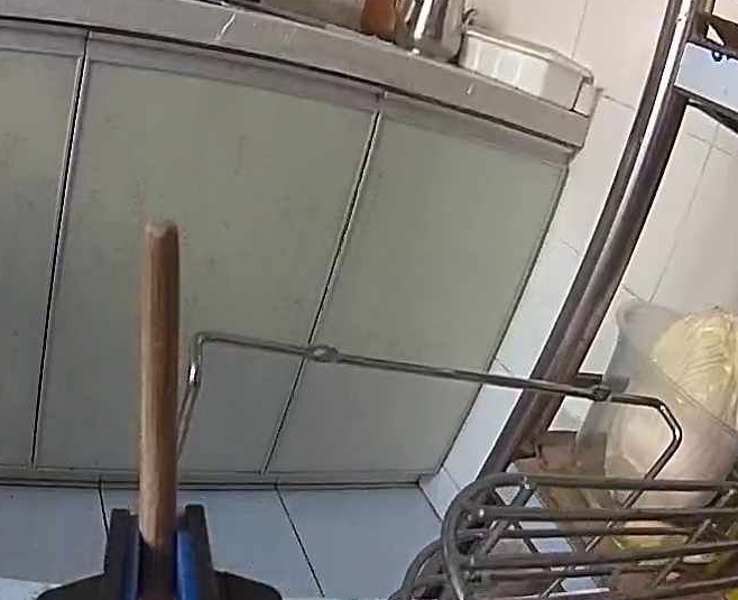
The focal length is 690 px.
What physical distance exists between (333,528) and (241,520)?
0.570 feet

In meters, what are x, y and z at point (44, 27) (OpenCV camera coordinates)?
(-0.346, -0.320, 0.680)

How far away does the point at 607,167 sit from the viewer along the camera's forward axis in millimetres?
1050

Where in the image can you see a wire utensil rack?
(612, 581)

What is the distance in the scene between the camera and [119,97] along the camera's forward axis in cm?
75.9

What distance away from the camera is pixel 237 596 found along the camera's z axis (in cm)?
9.4

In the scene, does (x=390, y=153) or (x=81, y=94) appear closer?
(x=81, y=94)

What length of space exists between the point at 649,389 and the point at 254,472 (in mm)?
801

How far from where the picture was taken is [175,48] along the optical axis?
2.508 ft

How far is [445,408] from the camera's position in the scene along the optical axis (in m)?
1.272

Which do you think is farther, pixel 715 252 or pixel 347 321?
pixel 347 321

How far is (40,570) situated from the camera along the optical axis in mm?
859

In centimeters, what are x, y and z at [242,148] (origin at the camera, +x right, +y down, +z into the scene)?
(-15.5, -19.4, 86.2)

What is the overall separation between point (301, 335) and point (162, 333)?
944 millimetres

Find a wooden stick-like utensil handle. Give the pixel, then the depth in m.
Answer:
[157,378], 0.105 m

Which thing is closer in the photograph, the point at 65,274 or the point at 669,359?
the point at 669,359

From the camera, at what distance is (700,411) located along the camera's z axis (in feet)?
1.599

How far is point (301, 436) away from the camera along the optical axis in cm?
115.6

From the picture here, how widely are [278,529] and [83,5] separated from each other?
880 mm
